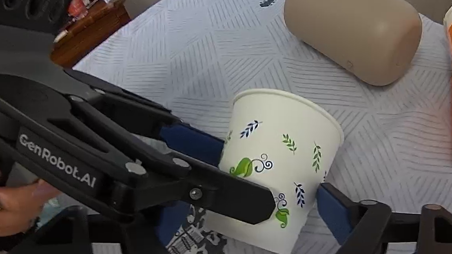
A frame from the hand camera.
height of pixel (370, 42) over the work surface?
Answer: 5.0 cm.
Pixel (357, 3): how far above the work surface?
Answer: 6.6 cm.
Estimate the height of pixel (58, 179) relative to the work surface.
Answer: 12.6 cm.
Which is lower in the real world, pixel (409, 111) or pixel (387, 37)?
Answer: Pixel (409, 111).
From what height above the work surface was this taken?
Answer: 18.7 cm.
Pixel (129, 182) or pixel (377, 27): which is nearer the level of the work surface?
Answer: Pixel (377, 27).
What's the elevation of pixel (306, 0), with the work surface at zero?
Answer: 5.8 cm.
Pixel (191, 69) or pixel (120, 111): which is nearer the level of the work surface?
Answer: Pixel (191, 69).
